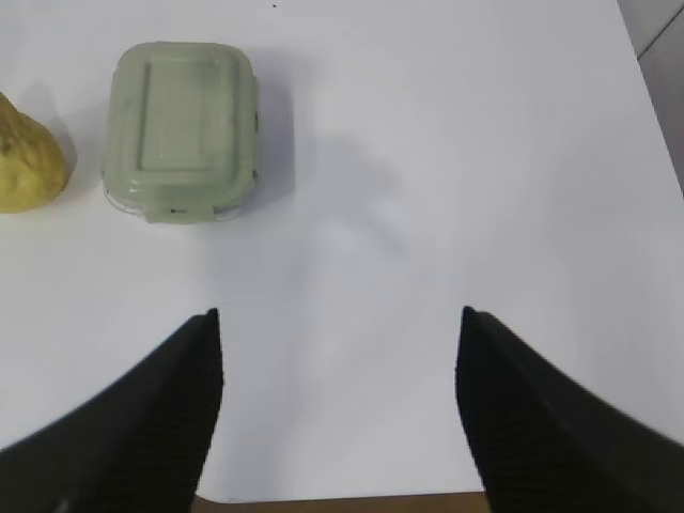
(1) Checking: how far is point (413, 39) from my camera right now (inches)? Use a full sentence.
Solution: The estimated depth of point (413, 39) from the camera is 20.0 inches.
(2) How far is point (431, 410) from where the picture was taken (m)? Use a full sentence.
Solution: From the lens, point (431, 410) is about 0.373 metres away.
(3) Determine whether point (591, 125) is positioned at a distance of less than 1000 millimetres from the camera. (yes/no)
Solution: Yes
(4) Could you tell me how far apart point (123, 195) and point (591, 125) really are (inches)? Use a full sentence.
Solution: Point (123, 195) and point (591, 125) are 16.0 inches apart.
